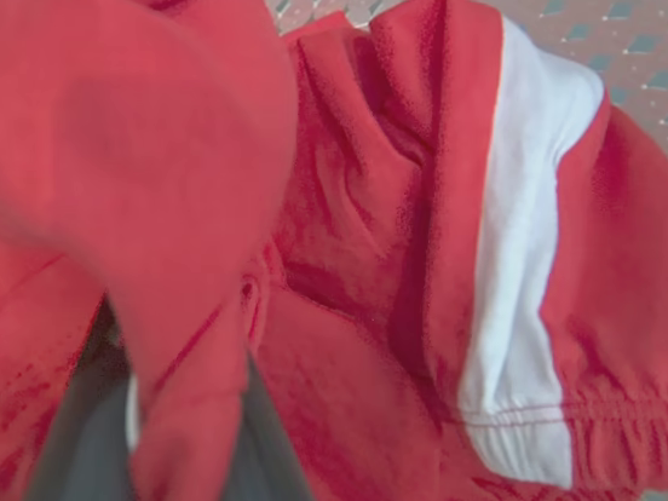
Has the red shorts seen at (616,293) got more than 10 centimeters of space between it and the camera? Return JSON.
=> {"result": true}
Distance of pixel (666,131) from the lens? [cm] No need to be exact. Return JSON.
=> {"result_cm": 20}
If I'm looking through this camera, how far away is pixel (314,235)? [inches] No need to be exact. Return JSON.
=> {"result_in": 7}
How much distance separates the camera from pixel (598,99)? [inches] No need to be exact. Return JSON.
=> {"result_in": 7}
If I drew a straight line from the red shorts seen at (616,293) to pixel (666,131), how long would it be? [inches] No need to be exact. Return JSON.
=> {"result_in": 3}
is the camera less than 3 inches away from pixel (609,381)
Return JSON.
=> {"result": false}
